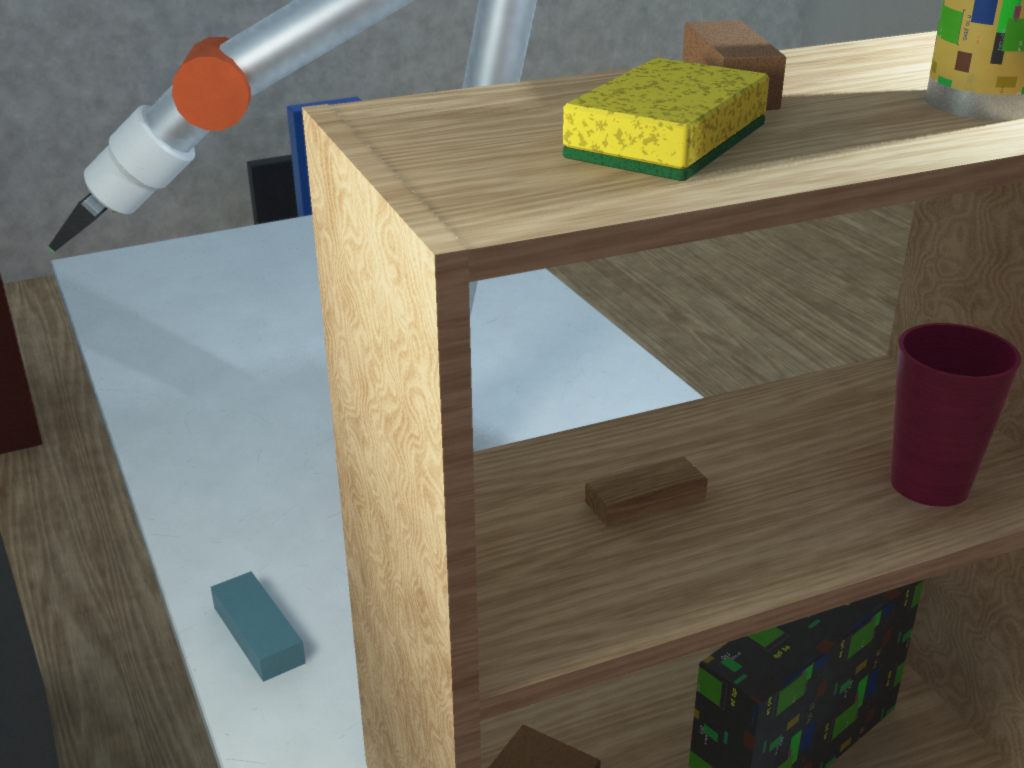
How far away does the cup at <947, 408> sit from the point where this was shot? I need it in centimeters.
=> 76.9 centimetres
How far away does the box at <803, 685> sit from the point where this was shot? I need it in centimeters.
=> 86.7 centimetres
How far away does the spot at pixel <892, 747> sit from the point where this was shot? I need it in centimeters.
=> 98.8 centimetres
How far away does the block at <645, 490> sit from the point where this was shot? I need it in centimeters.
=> 80.5 centimetres
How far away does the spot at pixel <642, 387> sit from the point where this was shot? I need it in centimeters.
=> 154.8 centimetres
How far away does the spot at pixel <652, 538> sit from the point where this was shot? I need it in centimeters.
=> 78.8 centimetres
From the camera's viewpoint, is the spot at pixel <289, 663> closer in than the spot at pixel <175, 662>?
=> yes
